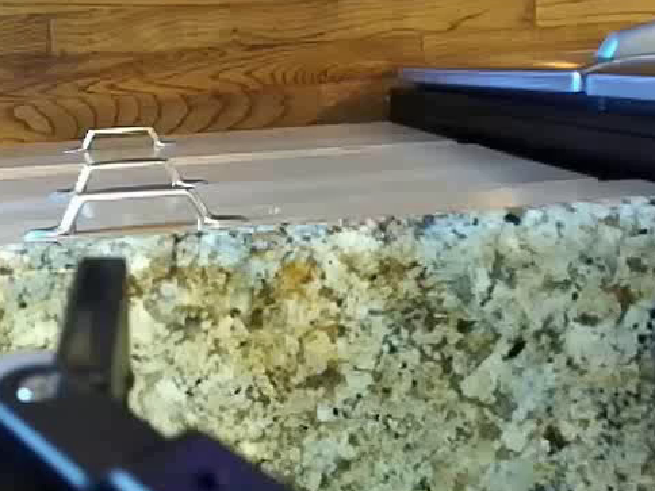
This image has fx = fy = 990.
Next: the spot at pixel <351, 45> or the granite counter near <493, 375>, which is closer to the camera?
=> granite counter near <493, 375>
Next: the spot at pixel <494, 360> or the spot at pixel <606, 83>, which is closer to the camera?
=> spot at pixel <494, 360>
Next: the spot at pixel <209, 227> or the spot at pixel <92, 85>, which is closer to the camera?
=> spot at pixel <209, 227>
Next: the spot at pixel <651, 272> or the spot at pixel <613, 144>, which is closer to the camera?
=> spot at pixel <651, 272>
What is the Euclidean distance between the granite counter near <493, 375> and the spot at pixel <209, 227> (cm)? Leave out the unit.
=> 15.9
